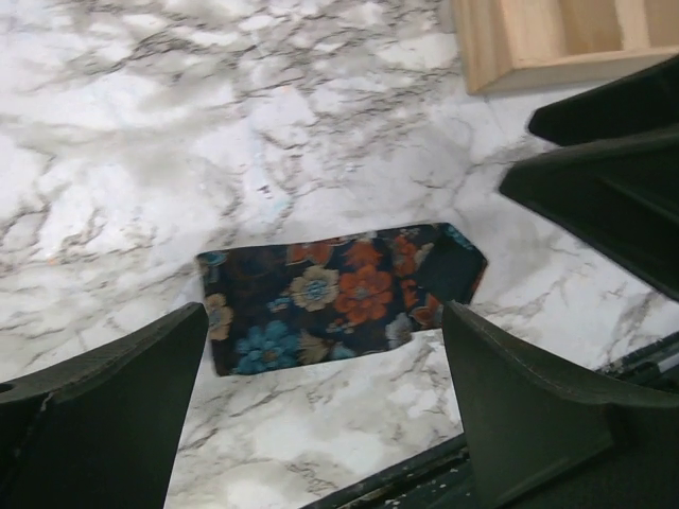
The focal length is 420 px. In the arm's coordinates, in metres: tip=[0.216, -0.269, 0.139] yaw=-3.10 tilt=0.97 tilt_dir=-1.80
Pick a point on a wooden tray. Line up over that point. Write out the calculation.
Wooden tray: pixel (626, 47)
Spot straight below the gripper: (282, 302)
Gap right in the image ≈ 0.270 m
Gap up in the image ≈ 0.193 m
Image right, in the arm's axes = (cos(yaw), sin(yaw)) = (cos(-3.10), sin(-3.10)) = (-0.999, -0.042)
Image up, in the arm's axes = (-sin(yaw), cos(yaw)) = (0.042, -0.999)
Move = gap right · image right + gap up · image up = 0.270 · (-0.999, -0.042) + 0.193 · (0.042, -0.999) = (-0.262, -0.204) m
Target = tip + move = (0.216, -0.269) + (-0.262, -0.204) = (-0.046, -0.473) m
Length of the move = √((-0.262)² + (-0.204)²) = 0.332 m
Lined up before the move (within 0.02 m)? 0.332 ≥ 0.02, so no
